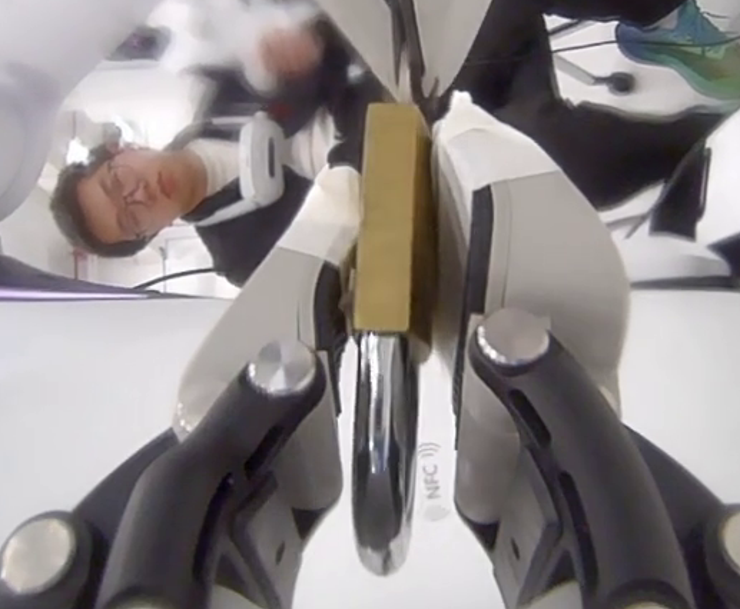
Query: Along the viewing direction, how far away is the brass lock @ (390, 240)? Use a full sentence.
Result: The brass lock @ (390, 240) is at a depth of 3.8 inches.
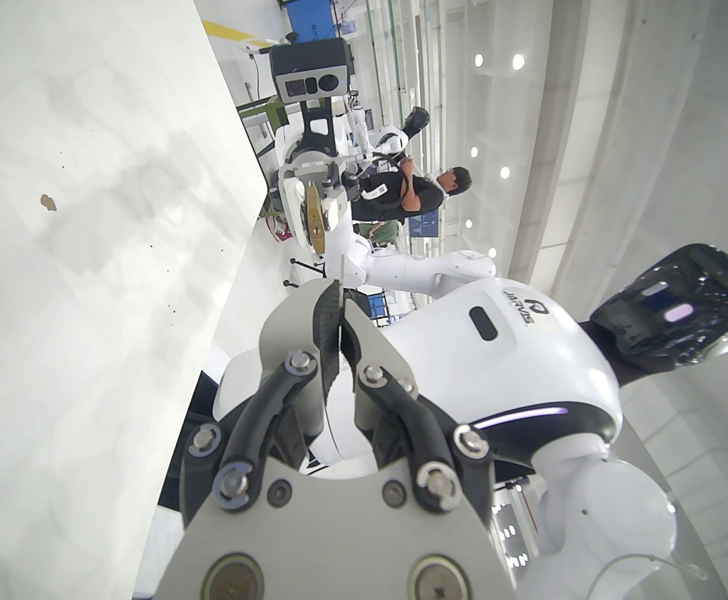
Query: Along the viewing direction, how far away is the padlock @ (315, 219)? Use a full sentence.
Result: The padlock @ (315, 219) is at a depth of 8.2 inches.
